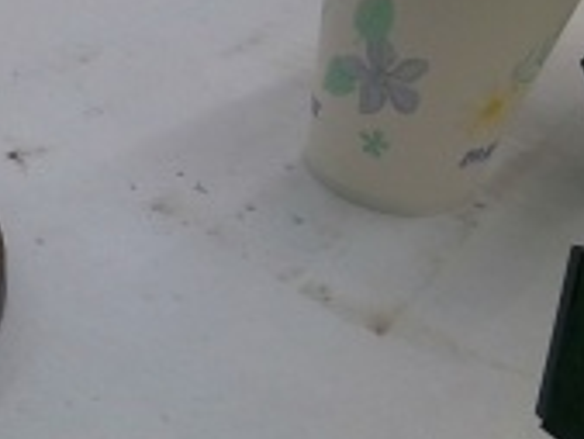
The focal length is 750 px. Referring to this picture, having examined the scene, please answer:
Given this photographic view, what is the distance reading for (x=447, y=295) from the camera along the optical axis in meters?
0.21

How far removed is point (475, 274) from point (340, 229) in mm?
37

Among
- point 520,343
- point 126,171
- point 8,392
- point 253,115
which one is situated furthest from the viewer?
point 253,115

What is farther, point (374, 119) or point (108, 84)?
point (108, 84)

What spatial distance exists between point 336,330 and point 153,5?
209 millimetres

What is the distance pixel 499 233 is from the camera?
238mm

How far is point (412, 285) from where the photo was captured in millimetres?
209

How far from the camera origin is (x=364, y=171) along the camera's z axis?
23.0 centimetres

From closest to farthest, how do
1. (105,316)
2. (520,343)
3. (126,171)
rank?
(105,316) → (520,343) → (126,171)

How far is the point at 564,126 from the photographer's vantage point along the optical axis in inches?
12.11

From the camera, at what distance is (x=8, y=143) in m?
0.23

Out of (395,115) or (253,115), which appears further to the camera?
(253,115)

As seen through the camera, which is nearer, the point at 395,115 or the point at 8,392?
the point at 8,392

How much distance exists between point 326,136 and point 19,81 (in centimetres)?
11.4

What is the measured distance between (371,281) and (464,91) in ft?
0.18

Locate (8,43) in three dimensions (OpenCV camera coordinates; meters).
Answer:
(-0.112, -0.071, 0.286)

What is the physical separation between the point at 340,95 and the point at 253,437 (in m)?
0.10

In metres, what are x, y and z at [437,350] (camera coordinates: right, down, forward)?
(0.033, 0.032, 0.190)

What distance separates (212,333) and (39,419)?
0.05 m

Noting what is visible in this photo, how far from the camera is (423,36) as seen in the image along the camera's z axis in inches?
7.83

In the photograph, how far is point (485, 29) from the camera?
196 mm

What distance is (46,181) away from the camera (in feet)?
0.70

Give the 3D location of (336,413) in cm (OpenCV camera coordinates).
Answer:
(0.9, 4.2, 16.6)
